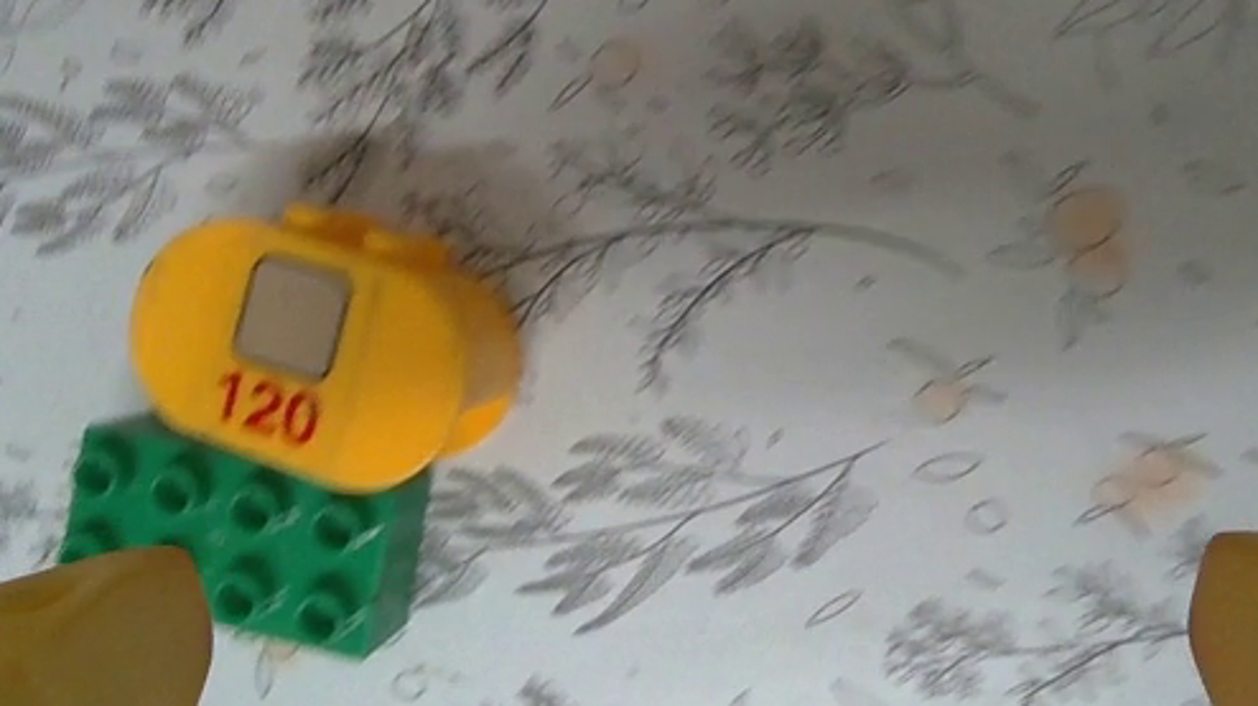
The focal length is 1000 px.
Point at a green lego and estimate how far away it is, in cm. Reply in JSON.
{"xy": [301, 561], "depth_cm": 17.9}
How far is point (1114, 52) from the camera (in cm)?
18.4
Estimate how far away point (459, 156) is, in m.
0.201
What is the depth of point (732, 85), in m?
0.194
